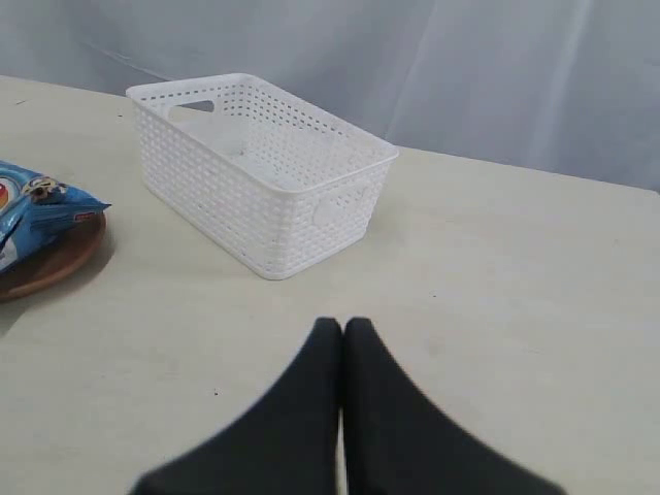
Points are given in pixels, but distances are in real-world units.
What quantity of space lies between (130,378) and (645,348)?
39.3cm

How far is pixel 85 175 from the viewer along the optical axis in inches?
19.59

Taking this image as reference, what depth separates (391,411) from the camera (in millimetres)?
76

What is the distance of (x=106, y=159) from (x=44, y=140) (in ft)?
0.243

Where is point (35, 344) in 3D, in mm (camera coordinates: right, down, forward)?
(-185, 74, 324)

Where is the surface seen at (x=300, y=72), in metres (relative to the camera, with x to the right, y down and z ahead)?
(-0.054, -0.294, 0.967)

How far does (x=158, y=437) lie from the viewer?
0.285m

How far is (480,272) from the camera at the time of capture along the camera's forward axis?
469 millimetres

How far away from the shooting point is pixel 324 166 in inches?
20.27

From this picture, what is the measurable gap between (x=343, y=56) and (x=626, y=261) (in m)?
0.596

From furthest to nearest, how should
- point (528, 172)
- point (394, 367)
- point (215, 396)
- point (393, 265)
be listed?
point (528, 172)
point (393, 265)
point (215, 396)
point (394, 367)

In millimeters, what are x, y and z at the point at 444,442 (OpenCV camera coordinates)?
(15, 28, 67)

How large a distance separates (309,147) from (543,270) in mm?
258

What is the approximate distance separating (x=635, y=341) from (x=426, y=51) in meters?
0.607

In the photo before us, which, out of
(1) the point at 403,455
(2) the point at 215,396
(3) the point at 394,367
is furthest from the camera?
(2) the point at 215,396

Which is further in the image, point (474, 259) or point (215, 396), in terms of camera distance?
point (474, 259)

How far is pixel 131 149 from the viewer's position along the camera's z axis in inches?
21.90

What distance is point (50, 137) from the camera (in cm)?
54.7

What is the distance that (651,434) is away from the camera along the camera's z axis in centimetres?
34.4

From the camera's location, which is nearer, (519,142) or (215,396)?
(215,396)

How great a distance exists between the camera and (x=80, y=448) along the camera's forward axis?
10.76 inches

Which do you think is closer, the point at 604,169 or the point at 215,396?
the point at 215,396

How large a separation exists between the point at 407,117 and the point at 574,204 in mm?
397
